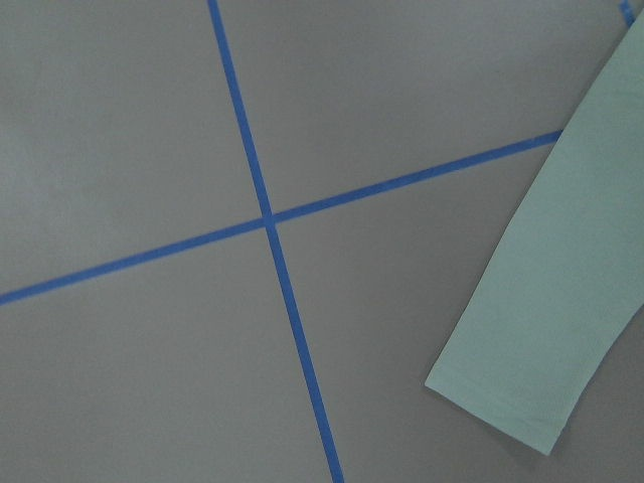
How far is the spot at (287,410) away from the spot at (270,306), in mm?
95 mm.

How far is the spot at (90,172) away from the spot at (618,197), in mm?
514 mm.

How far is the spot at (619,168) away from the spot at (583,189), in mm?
41 mm.

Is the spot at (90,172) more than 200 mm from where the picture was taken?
Yes.

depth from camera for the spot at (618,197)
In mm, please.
441 mm.

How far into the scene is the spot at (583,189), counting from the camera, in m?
0.443 m.

